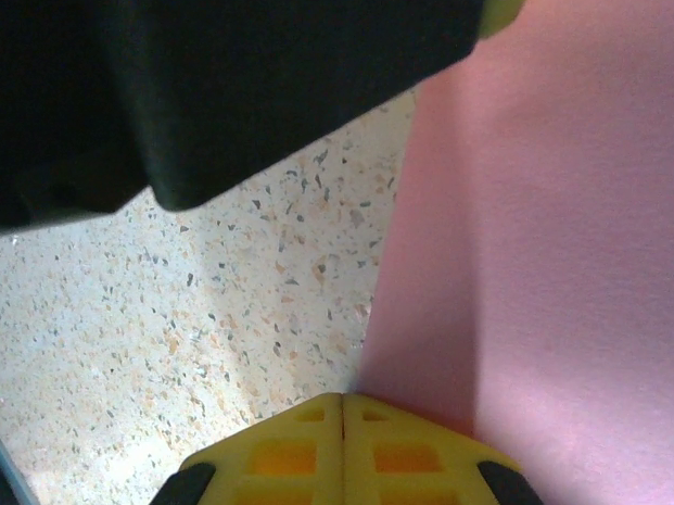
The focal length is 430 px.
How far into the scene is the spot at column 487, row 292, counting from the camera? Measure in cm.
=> 7.2 centimetres
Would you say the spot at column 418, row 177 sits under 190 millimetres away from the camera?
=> Yes
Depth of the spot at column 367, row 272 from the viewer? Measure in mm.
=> 86 millimetres
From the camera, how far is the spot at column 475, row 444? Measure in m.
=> 0.067 metres
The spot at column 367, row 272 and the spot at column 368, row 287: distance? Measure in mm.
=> 3 millimetres
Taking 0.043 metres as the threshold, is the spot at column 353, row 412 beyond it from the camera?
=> Yes
